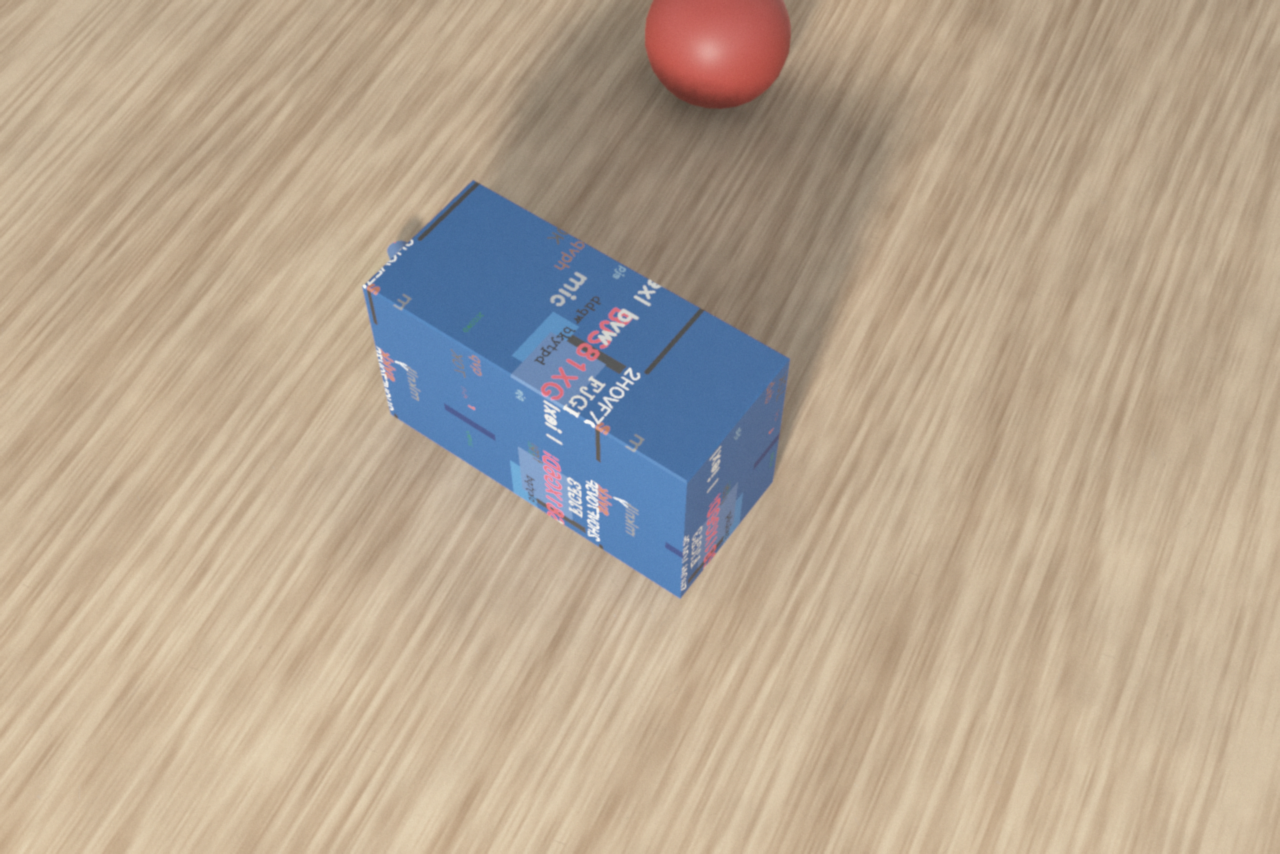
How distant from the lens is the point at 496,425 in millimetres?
625

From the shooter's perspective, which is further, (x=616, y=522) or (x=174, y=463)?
(x=174, y=463)

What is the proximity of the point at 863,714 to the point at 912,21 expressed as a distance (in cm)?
38.2

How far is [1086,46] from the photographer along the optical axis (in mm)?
808

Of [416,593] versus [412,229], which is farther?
[412,229]

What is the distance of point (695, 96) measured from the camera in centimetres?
75.6

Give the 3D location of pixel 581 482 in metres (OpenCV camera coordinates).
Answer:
(-0.022, 0.021, 0.614)

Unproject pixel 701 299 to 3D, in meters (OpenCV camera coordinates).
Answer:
(0.028, -0.057, 0.718)

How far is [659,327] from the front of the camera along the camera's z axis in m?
0.599

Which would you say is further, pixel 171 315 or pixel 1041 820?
pixel 171 315

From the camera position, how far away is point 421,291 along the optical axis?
608 millimetres

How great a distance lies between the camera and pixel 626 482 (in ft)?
1.937

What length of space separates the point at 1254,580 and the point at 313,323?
16.14 inches

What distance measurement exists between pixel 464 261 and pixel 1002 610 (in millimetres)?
251

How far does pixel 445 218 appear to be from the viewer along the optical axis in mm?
628

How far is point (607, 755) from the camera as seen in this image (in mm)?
600

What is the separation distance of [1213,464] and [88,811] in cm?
46.6

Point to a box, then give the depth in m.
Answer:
(578, 384), 0.584 m
